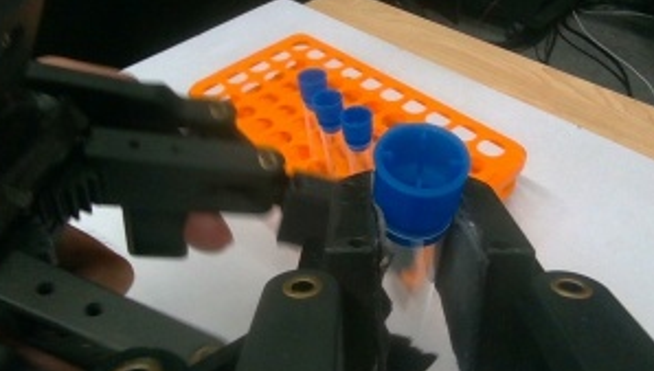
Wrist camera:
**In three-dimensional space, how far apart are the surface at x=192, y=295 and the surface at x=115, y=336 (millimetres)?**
roughly 239 mm

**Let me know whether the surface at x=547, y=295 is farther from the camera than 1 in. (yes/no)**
yes

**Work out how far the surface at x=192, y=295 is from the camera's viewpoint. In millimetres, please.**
roughly 310 mm

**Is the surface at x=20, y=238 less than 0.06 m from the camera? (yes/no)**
no

